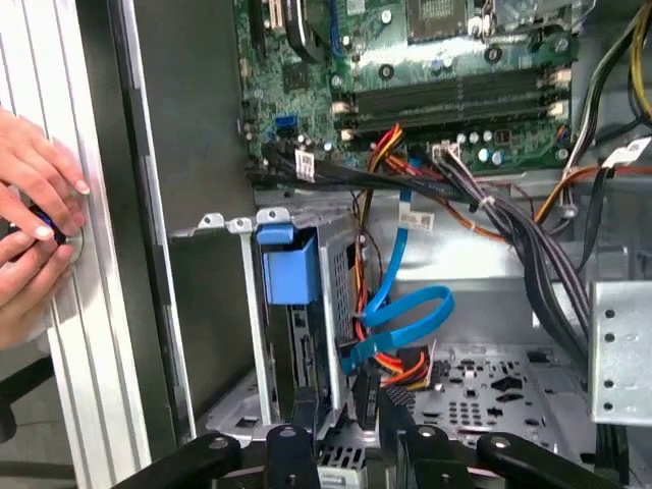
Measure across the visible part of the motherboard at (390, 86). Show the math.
Actual size ~ 24.1 cm
Endpoints: (241, 86), (569, 86)
Size in the image = 569 - 241 = 328 px
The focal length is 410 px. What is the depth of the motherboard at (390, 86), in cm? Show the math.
Depth = focal length * actual size / size in the image = 410 * 24.1 / 328 = 30.1 cm
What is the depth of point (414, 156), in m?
0.281
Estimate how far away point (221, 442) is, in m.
0.107
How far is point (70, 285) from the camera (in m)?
0.445
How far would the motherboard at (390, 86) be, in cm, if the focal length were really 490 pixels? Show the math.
Depth = focal length * actual size / size in the image = 490 * 24.1 / 328 = 36.0 cm
